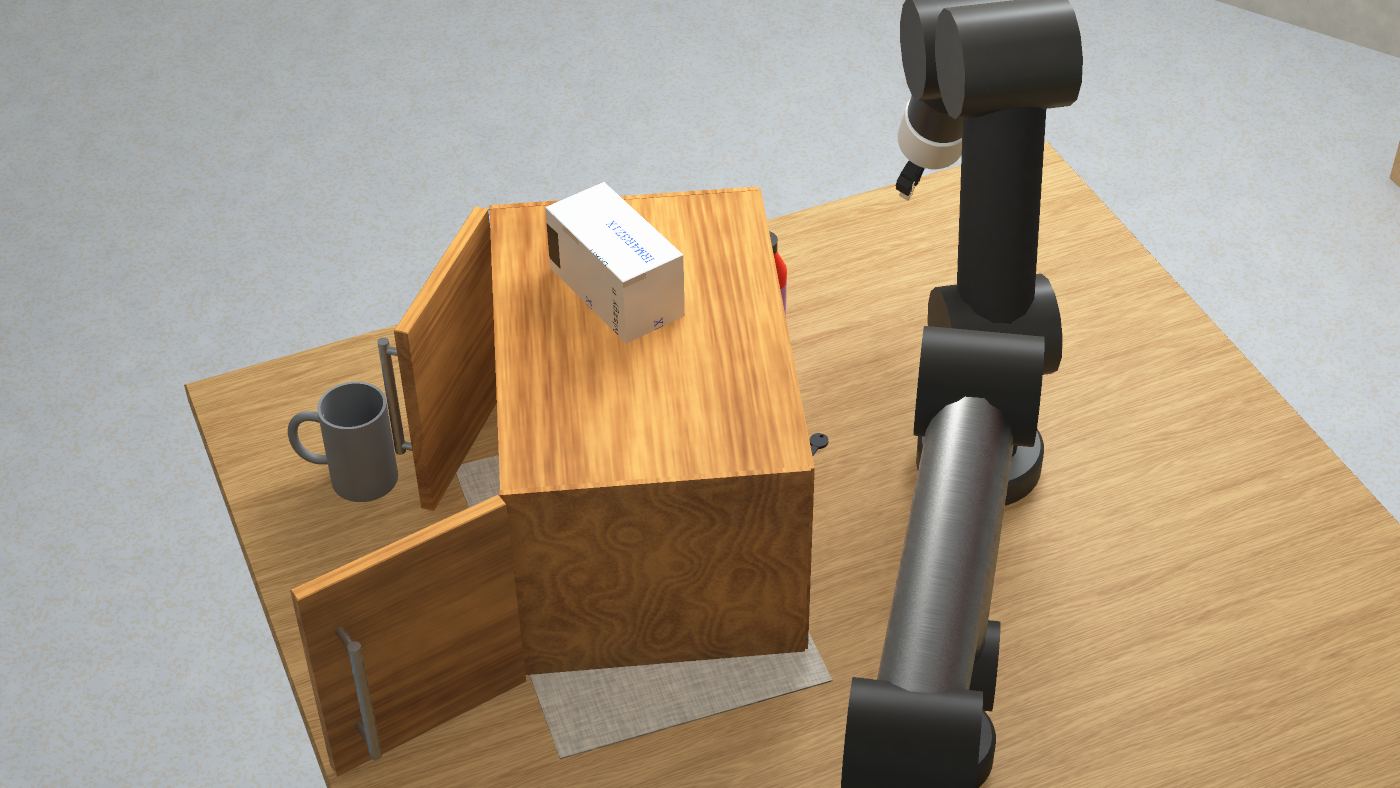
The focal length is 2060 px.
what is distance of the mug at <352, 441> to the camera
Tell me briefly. It's about 200cm away.
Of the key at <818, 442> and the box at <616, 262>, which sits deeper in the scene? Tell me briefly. Probably the key.
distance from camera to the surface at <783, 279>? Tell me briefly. Roughly 216cm from the viewpoint.
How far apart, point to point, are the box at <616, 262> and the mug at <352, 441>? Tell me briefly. Roughly 35cm in a straight line.
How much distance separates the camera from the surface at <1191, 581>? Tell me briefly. It's 197cm away.
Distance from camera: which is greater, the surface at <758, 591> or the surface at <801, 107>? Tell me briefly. The surface at <801, 107> is further away.
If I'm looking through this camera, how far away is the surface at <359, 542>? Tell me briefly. The camera is 202cm from the surface at <359, 542>.
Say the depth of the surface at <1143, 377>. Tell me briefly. It's about 218cm away.
